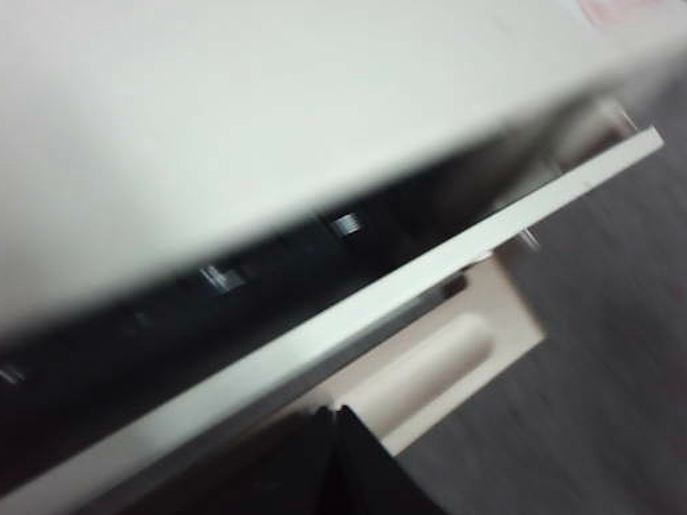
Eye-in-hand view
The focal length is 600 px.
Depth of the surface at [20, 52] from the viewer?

13 centimeters

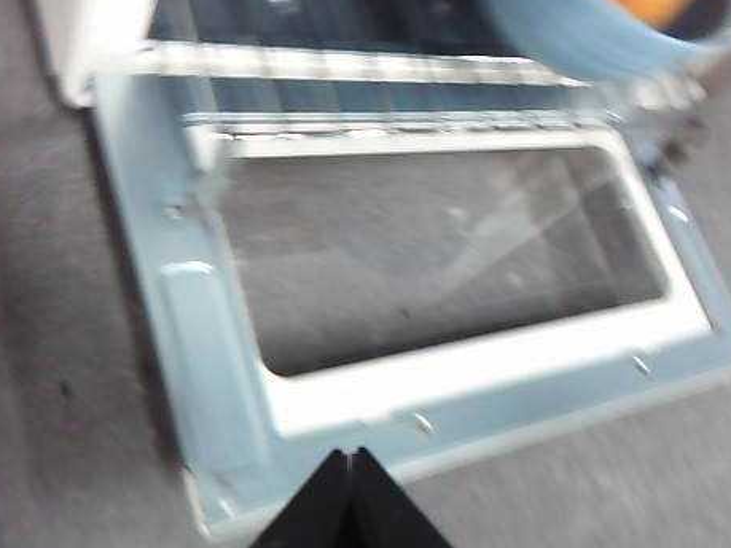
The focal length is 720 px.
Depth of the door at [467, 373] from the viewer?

28 centimeters

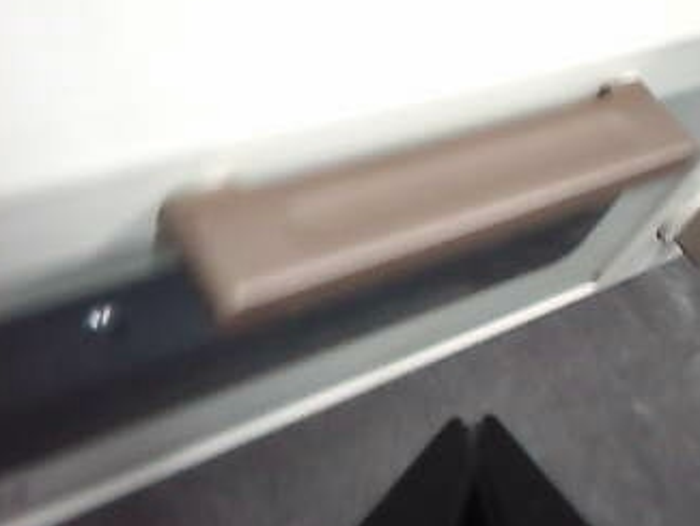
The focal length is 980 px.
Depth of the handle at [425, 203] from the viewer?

21 centimeters

